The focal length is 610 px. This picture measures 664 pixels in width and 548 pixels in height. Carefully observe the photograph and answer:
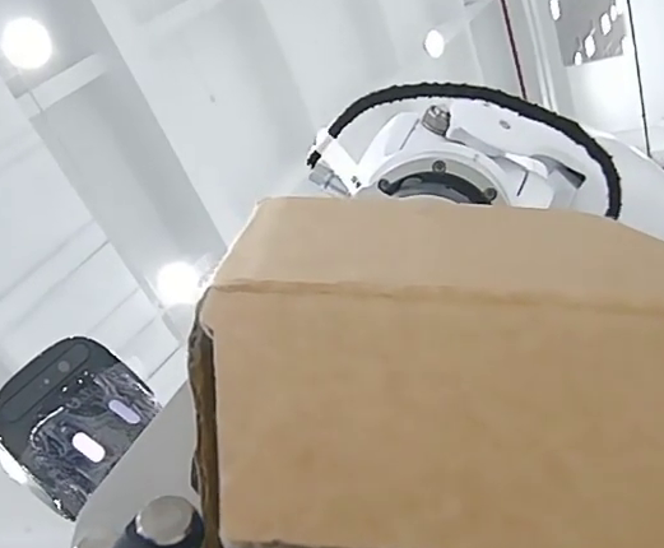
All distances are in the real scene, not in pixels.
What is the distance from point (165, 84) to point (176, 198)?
0.617 meters

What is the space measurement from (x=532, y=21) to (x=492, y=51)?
0.626 meters

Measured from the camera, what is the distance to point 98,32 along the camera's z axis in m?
3.289

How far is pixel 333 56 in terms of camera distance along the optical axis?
4.815m

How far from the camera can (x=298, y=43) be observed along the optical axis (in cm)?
456.9

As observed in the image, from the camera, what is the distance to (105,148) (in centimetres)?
337.2

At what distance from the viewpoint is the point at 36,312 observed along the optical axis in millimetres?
2744

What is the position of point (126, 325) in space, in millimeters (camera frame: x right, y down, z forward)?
(-1084, 272, 3087)

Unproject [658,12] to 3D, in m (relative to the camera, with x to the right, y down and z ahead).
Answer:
(3.072, -2.477, 6.300)

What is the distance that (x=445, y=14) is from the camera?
594.3cm

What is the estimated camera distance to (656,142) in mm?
6651

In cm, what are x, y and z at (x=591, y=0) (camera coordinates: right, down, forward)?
(255.8, -271.2, 663.8)

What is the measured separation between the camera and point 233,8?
414.4 cm

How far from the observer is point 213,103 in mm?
3910
